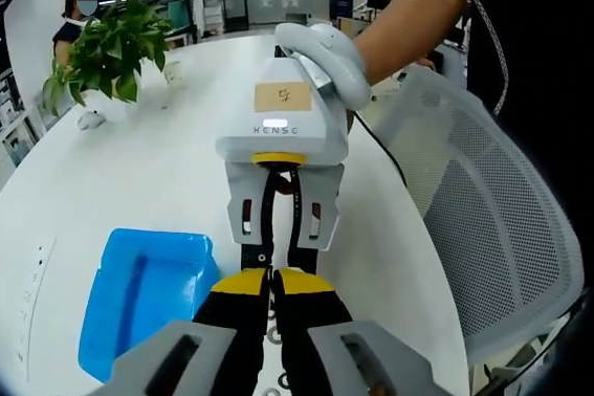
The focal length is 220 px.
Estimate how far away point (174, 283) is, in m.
0.201
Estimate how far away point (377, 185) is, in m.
0.295
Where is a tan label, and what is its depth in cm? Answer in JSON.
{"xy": [288, 95], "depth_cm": 9.4}
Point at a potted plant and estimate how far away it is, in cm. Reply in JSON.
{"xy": [125, 37], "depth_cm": 34.3}
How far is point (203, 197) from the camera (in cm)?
29.8
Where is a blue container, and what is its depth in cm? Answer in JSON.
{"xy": [155, 278], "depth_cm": 20.3}
